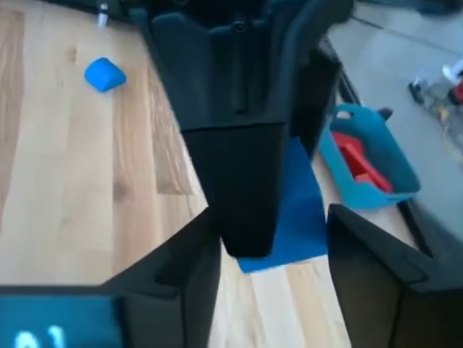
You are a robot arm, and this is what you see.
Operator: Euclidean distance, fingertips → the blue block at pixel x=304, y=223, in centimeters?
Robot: 1.3 cm
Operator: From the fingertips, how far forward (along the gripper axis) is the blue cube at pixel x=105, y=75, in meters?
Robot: 0.310 m
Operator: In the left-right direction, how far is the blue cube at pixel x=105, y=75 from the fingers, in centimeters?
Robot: 16.5 cm to the left
